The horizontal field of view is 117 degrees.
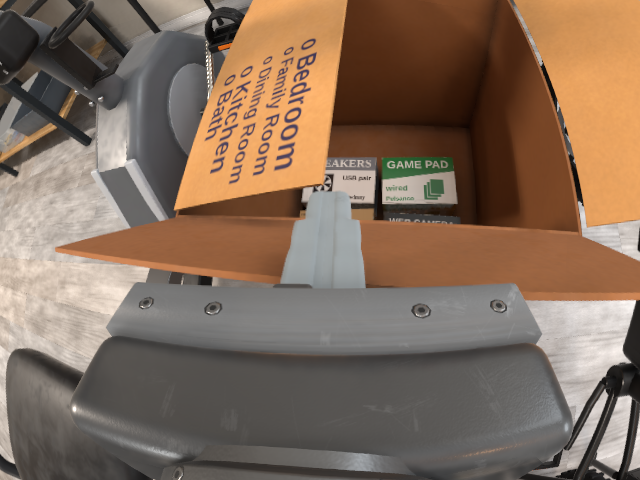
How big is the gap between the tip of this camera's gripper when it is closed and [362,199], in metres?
0.551

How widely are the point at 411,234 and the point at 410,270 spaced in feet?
0.314

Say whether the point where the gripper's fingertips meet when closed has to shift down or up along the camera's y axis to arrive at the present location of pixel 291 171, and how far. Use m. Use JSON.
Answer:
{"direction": "up", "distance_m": 0.042}

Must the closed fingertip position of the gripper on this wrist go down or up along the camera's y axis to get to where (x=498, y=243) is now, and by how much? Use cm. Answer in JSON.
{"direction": "down", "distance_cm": 1.9}

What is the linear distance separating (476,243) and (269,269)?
14.6 cm

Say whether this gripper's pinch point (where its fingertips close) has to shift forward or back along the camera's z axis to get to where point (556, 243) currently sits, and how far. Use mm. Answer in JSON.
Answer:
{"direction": "forward", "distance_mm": 37}

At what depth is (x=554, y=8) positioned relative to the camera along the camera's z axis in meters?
0.279

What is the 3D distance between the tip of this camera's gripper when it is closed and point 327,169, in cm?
60.1

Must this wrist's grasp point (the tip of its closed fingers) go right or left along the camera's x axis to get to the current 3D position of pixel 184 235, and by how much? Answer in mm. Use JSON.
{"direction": "left", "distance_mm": 114}

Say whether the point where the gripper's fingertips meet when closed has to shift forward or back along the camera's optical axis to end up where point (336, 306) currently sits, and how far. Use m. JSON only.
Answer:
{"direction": "back", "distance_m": 0.090}

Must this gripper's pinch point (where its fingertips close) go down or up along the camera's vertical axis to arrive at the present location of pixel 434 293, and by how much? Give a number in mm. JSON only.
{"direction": "down", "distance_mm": 30}

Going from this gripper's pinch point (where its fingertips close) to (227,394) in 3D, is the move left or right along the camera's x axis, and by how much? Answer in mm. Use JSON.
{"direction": "left", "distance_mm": 23}

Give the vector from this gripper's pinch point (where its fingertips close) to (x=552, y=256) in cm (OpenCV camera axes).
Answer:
(14.4, 2.7, 0.1)

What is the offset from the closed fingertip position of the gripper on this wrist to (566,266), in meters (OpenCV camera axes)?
(0.137, 0.032, -0.021)

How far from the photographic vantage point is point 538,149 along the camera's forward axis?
0.339 meters

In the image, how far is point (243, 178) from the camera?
0.972 feet

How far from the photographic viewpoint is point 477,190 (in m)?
0.708

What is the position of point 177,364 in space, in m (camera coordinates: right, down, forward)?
(-0.030, 0.026, 0.058)

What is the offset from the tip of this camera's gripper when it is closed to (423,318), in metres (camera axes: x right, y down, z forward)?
(0.019, 0.035, -0.095)

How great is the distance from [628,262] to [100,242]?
394 millimetres
